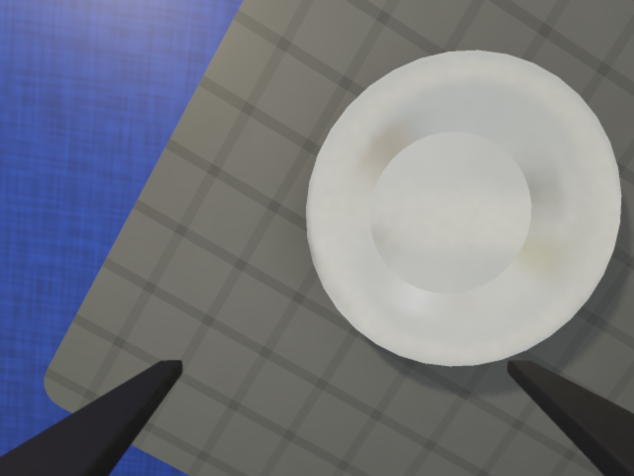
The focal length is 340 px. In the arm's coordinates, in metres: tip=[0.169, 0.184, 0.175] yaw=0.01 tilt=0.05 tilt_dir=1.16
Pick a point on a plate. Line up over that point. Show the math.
Plate: pixel (464, 208)
Where the gripper would land: (331, 289)
Offset right in the image ≈ 0.075 m
Offset up in the image ≈ 0.041 m
Image right, in the arm's axes = (cos(yaw), sin(yaw)) = (cos(0.01), sin(0.01)) = (1.000, 0.010)
Image up, in the arm's axes = (-sin(yaw), cos(yaw)) = (-0.010, 1.000)
Move = offset right · image right + offset up · image up = 0.075 · (1.000, 0.010) + 0.041 · (-0.010, 1.000) = (0.075, 0.042) m
Target = tip + move = (0.169, 0.184) + (0.075, 0.042) = (0.244, 0.226) m
Length of the move = √(0.075² + 0.042²) = 0.086 m
Lined up before moving (within 0.02 m)? 0.086 ≥ 0.02, so no
